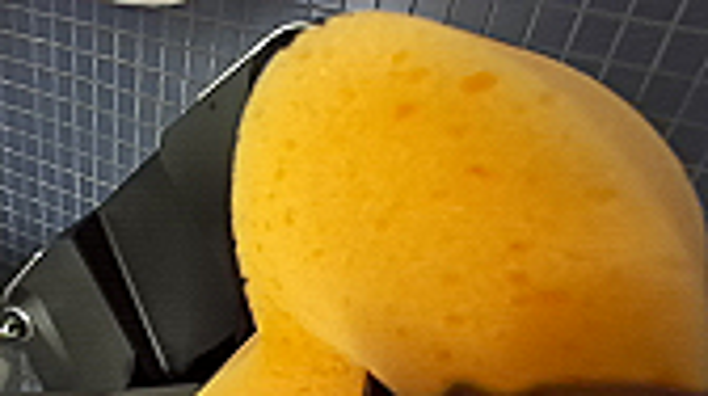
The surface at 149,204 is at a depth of 45.3cm.
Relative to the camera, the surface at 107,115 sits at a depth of 72.5cm.
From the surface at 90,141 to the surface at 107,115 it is 7.8cm.
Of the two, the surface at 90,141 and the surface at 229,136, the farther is the surface at 90,141.
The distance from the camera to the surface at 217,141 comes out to 34.7cm.
